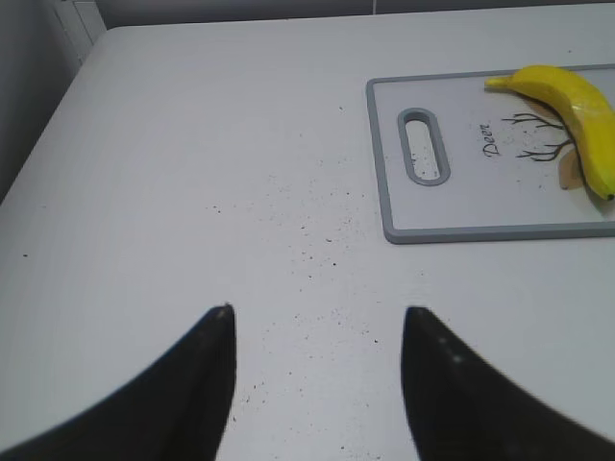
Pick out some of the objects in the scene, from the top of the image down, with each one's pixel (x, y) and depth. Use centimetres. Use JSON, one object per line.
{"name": "yellow banana", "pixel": [586, 113], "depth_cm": 43.6}
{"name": "gray cutting board", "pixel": [491, 192], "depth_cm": 42.2}

